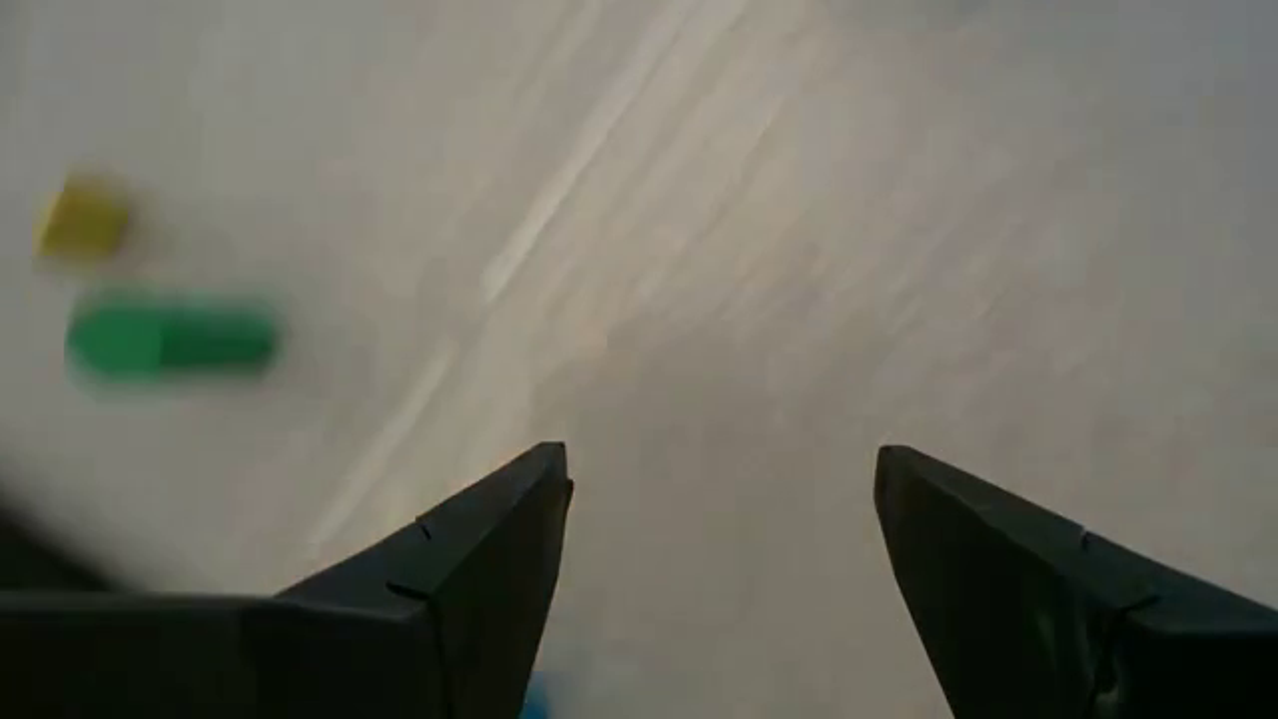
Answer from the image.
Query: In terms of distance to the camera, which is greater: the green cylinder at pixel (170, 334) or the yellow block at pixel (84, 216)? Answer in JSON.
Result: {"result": "yellow block"}
